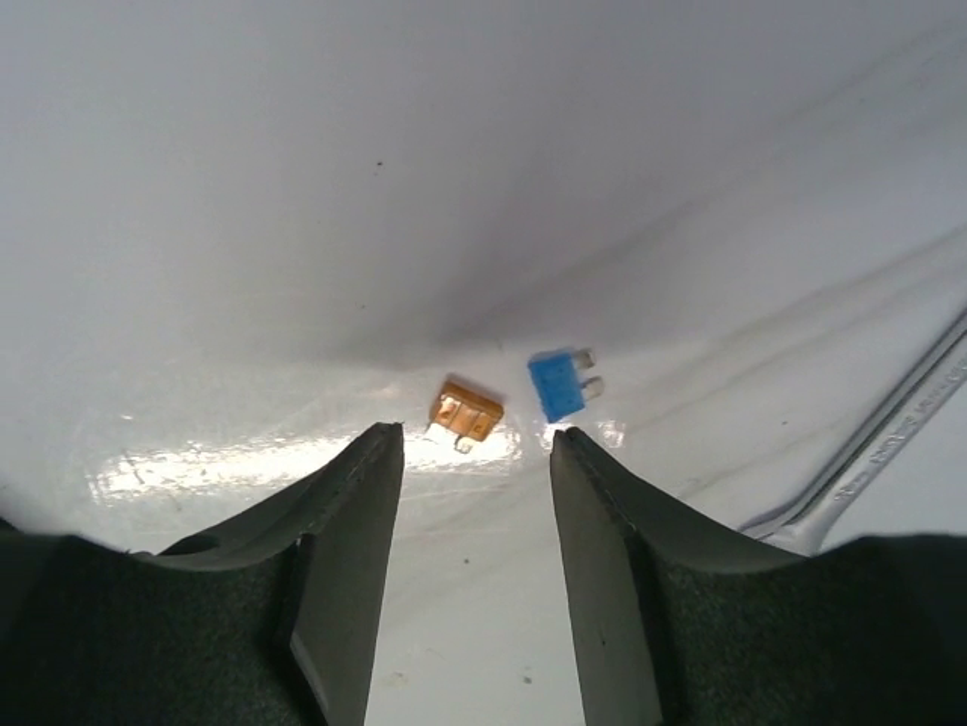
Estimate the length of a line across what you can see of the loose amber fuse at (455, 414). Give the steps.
Physical span ≈ 1.8 cm
Edges: (434, 404), (490, 431)
Span in the image = √((490 - 434)² + (431 - 404)²) = 62 px
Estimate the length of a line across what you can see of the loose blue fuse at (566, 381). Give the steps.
Physical span ≈ 2.0 cm
Edges: (556, 350), (577, 412)
Span in the image = √((577 - 556)² + (412 - 350)²) = 65 px
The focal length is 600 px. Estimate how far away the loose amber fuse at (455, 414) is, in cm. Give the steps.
Distance from the camera = focal length × physical span / span in the image = 600 × 1.8 / 62 = 17.4 cm
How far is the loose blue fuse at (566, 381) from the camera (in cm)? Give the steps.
Distance from the camera = focal length × physical span / span in the image = 600 × 2.0 / 65 = 18.5 cm
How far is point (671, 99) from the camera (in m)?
0.141
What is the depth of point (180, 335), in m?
0.157
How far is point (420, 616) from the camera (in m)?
0.202
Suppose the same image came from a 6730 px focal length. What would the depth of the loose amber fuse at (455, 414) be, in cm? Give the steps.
Distance from the camera = focal length × physical span / span in the image = 6730 × 1.8 / 62 = 195.4 cm
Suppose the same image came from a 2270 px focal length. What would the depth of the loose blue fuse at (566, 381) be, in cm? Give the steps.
Distance from the camera = focal length × physical span / span in the image = 2270 × 2.0 / 65 = 69.8 cm
